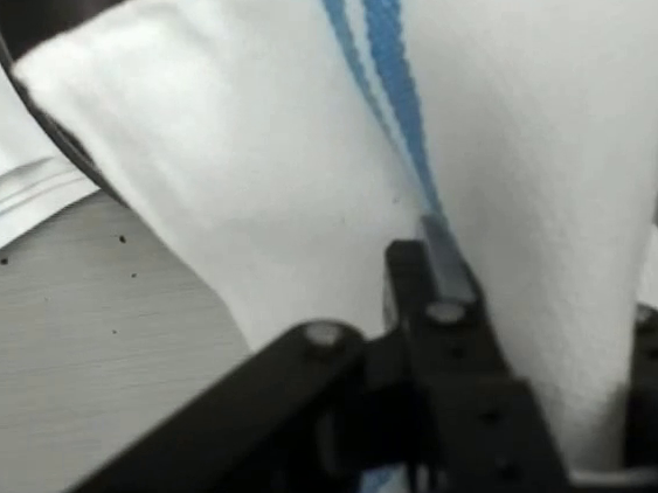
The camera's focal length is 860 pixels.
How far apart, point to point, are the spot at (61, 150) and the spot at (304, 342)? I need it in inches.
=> 12.4
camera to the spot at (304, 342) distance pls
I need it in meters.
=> 0.119
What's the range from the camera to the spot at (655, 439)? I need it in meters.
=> 0.106
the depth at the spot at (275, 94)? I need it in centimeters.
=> 16.5
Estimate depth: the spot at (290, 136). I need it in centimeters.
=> 16.7
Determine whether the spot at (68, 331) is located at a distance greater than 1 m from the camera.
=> no
